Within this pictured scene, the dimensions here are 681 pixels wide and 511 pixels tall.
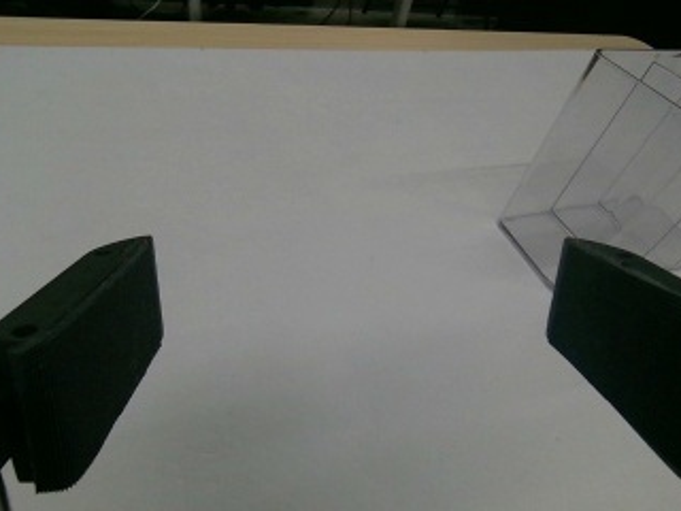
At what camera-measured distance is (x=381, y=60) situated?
398 mm

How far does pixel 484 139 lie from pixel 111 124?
0.828 feet

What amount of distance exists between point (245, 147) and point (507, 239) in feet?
0.54

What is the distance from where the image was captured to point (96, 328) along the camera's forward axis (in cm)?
7.0

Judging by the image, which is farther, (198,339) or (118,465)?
(198,339)

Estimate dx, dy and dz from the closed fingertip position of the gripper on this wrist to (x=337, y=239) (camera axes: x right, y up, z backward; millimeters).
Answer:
(-8, 16, -131)

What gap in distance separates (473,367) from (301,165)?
0.503ft

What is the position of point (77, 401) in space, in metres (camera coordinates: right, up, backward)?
(-0.038, -0.021, -0.066)

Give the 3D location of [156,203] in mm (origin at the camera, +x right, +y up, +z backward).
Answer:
(-96, 27, -238)

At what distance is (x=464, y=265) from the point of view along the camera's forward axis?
24.9cm

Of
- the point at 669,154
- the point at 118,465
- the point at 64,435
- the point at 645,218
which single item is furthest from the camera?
the point at 645,218

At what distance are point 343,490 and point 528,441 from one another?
0.08 meters

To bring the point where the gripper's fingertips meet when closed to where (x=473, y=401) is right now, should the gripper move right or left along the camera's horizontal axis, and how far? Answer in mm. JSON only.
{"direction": "right", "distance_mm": 50}

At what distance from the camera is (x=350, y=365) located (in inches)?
7.68

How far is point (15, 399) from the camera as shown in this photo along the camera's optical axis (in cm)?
5.8

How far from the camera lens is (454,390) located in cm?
19.6

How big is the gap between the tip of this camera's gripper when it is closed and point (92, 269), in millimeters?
61

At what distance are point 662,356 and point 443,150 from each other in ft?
0.85

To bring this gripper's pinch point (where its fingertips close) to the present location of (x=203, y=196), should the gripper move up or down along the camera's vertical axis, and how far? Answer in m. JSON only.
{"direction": "up", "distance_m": 0.039}

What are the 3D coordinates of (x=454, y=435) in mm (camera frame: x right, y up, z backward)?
(45, -71, -183)

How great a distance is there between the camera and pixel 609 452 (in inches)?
7.49

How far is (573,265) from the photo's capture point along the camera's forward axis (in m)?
0.10

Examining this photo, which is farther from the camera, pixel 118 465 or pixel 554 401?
pixel 554 401

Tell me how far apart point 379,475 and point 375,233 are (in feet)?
0.41

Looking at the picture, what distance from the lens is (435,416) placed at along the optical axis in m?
0.19

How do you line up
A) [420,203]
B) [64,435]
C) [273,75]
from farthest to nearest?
[273,75] → [420,203] → [64,435]

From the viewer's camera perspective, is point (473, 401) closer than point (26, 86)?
Yes
